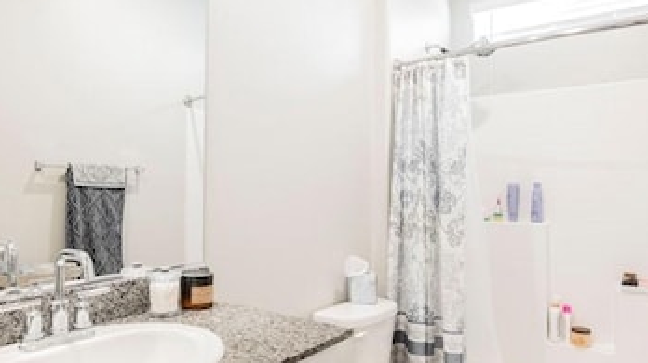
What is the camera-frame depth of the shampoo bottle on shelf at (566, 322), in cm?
236.9
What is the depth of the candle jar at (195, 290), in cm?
134.3
